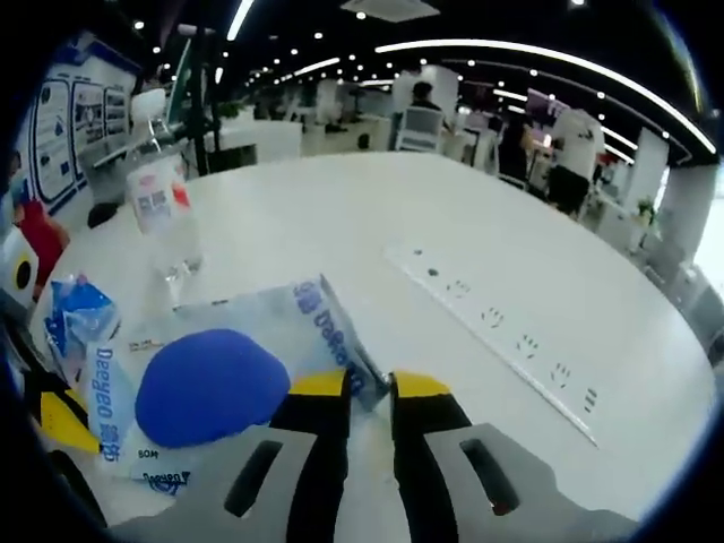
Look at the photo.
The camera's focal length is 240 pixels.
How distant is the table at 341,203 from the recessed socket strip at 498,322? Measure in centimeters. About 26.1 cm apart.
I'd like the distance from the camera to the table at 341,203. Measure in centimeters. The depth is 34.0 cm.
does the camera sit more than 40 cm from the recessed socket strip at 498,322 No.
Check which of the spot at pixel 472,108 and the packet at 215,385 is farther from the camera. I'd go with the spot at pixel 472,108.
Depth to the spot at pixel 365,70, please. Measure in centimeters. The depth is 370.9 cm.
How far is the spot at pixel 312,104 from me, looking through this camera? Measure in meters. It's roughly 3.936 m from the lens.
